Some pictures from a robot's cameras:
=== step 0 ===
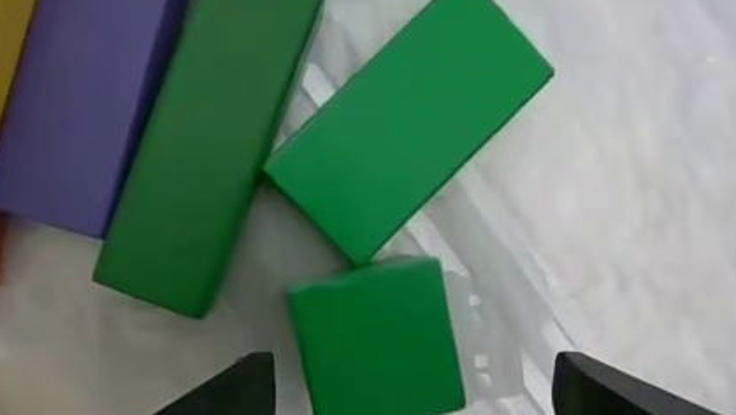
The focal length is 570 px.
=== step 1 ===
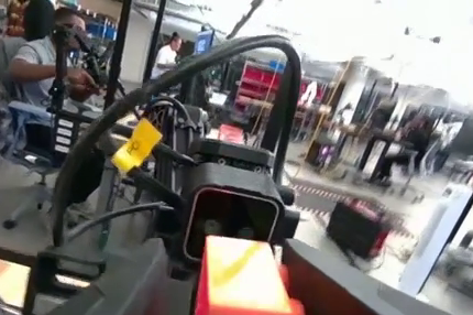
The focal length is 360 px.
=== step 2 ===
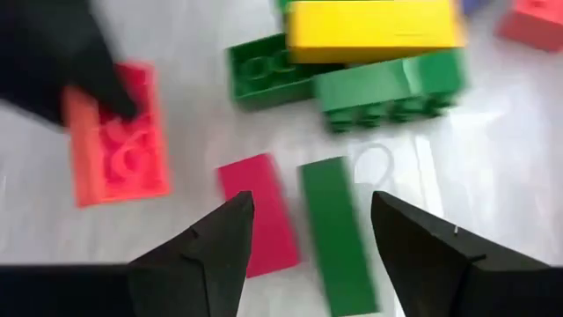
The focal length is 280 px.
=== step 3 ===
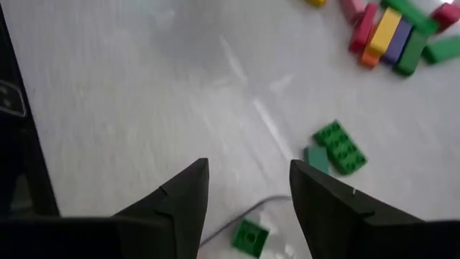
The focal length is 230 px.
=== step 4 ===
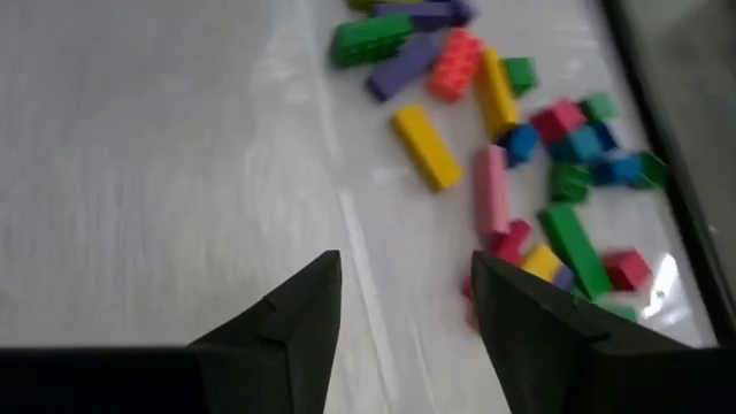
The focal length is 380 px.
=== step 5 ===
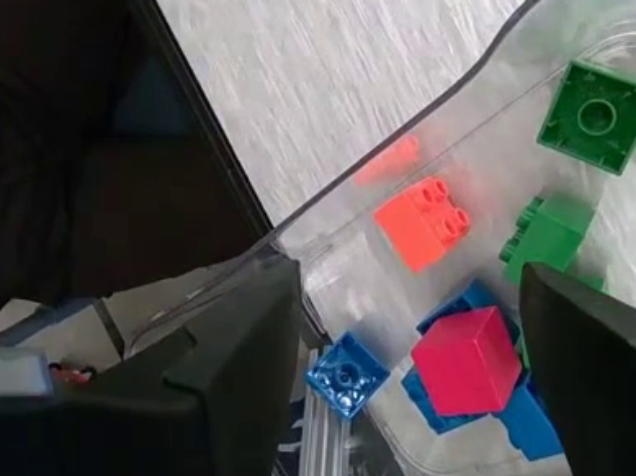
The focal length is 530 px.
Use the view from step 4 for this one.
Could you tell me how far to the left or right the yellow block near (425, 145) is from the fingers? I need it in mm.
Right 37 millimetres.
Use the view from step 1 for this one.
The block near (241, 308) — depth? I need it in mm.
78 millimetres.
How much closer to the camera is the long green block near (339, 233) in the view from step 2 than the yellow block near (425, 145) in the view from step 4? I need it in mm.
172 millimetres.
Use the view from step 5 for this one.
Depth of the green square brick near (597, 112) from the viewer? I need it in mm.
191 millimetres.
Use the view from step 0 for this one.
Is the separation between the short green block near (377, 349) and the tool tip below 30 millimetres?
Yes.
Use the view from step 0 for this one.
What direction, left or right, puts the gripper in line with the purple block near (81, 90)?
Left.
